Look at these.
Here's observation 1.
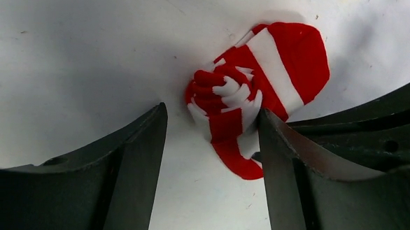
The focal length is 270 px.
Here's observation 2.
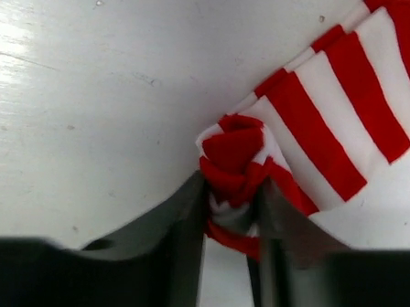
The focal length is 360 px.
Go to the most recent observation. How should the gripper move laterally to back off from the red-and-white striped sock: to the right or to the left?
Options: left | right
left
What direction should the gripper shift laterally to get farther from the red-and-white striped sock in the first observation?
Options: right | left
left
